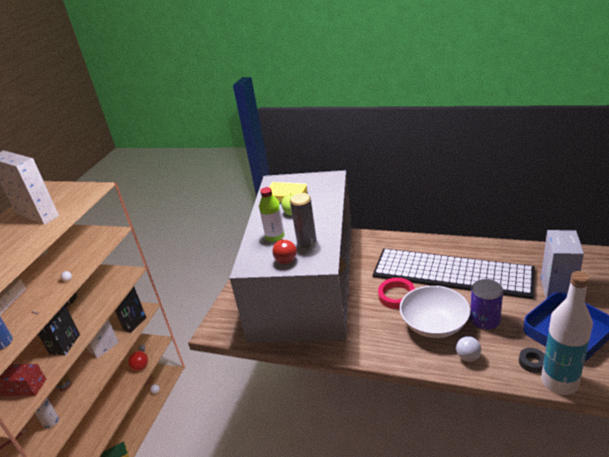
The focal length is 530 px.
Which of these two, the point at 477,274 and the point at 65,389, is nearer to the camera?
the point at 477,274

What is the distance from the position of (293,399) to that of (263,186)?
1050 mm

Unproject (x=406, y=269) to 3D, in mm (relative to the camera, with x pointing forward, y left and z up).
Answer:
(1537, -296, -119)

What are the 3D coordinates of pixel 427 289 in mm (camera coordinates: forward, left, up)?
(1409, -326, -161)

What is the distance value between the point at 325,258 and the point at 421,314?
31.5 cm

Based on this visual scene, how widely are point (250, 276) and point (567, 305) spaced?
0.689 metres

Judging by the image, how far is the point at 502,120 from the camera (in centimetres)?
154.6

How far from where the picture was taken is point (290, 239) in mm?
1385

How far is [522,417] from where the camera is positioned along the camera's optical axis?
2.040 metres

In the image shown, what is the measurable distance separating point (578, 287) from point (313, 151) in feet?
3.287

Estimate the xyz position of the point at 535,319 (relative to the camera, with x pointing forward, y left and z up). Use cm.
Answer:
(133.5, -58.2, -22.8)

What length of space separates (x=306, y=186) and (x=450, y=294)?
505 millimetres

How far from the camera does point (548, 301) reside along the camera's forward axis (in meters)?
1.351

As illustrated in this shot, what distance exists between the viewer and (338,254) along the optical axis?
1.304 metres

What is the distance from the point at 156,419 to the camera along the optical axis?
2.260 m

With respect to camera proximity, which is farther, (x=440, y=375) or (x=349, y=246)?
(x=349, y=246)

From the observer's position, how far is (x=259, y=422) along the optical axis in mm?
2177

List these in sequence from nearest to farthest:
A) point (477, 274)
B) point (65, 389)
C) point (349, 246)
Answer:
point (477, 274) < point (349, 246) < point (65, 389)

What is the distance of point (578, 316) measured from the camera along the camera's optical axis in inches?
40.95

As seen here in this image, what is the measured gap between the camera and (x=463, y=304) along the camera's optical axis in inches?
53.31

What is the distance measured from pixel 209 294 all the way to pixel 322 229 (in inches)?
64.37

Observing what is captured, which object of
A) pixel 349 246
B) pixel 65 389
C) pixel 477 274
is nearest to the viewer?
pixel 477 274
